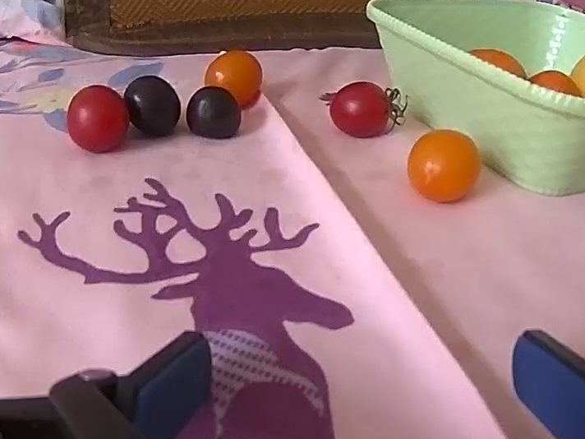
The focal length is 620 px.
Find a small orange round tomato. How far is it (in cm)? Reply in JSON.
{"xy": [444, 165], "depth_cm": 24.5}
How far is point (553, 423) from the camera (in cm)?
11.6
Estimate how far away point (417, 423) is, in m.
0.157
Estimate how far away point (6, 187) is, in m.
0.224
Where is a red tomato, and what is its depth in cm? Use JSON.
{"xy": [97, 113], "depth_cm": 24.7}
